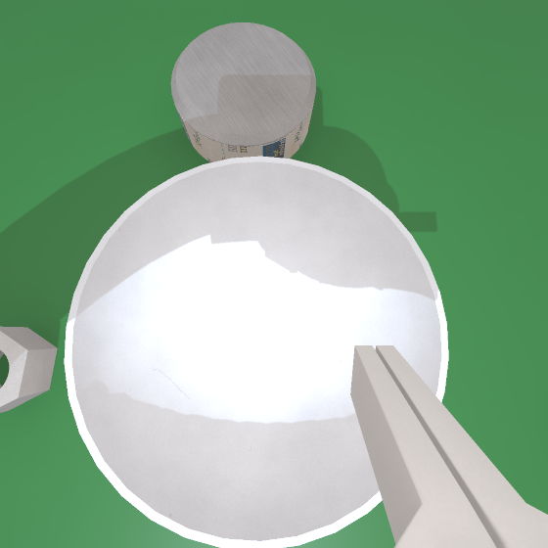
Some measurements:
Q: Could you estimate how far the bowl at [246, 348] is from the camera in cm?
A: ~15.8 cm.
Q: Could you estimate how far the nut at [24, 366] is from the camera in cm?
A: ~13.7 cm.
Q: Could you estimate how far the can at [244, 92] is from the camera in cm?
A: ~15.7 cm.
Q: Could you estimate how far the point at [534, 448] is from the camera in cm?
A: ~15.6 cm.
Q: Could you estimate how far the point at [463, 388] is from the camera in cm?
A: ~16.1 cm.
